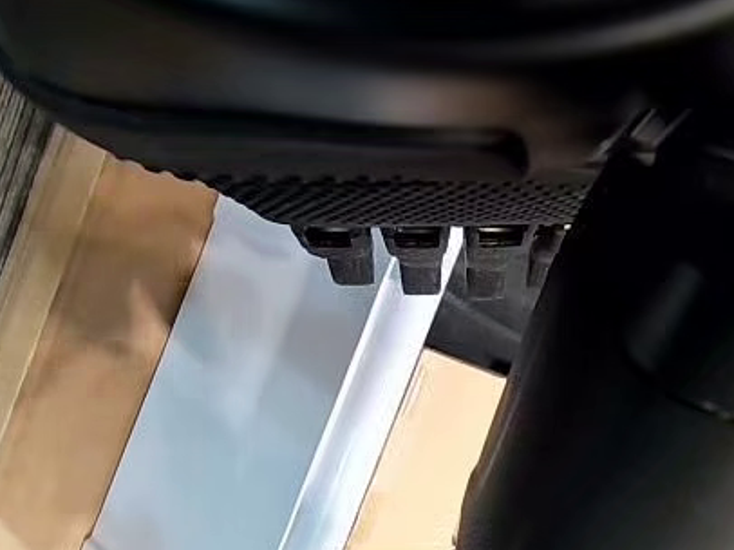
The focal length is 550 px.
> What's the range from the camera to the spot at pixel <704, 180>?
~5.2 centimeters
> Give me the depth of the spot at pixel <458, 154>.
~6.6 centimeters
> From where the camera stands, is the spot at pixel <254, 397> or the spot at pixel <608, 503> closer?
the spot at pixel <608, 503>
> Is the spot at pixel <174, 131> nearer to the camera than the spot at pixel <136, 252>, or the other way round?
the spot at pixel <174, 131>
